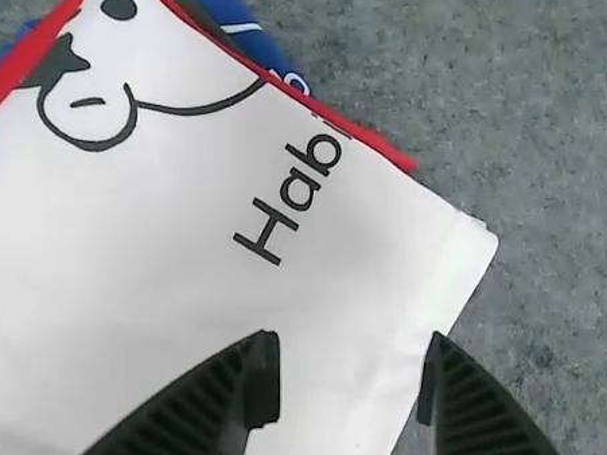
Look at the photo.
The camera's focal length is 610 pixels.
Point [160, 111] lies at roughly 208 mm from the camera.
Point [412, 216] lies at roughly 220 mm from the camera.
The folded white shirt at [150, 237] lies at roughly 198 mm from the camera.
Point [18, 205] lies at roughly 184 mm from the camera.
Point [65, 198] lies at roughly 190 mm from the camera.
Point [193, 352] lies at roughly 194 mm from the camera.
The segment joining the folded white shirt at [150, 237] and point [160, 111] has a length of 44 mm.
